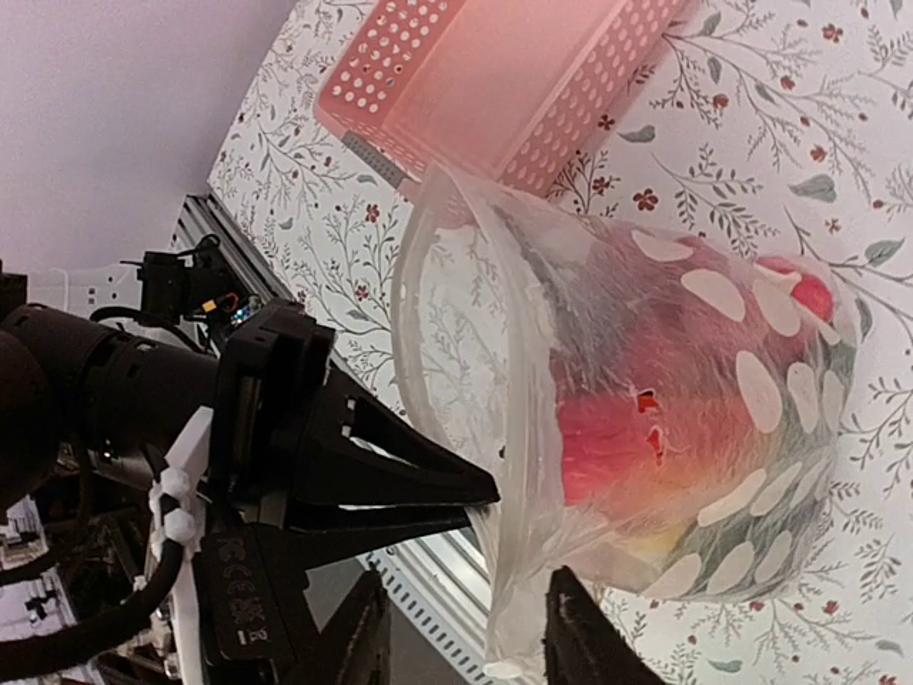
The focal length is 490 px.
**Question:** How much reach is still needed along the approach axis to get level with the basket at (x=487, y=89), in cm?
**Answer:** 36.8 cm or so.

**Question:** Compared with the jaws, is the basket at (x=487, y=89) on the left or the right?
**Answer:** Right, as far as I can tell.

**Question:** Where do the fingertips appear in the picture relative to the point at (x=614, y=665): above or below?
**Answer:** The fingertips appear above the point at (x=614, y=665) in the picture.

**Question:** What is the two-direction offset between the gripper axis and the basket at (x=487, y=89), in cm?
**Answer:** It's 2.4 cm right and 12.0 cm up.

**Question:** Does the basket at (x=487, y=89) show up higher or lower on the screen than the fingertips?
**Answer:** The basket at (x=487, y=89) is higher in the photo.

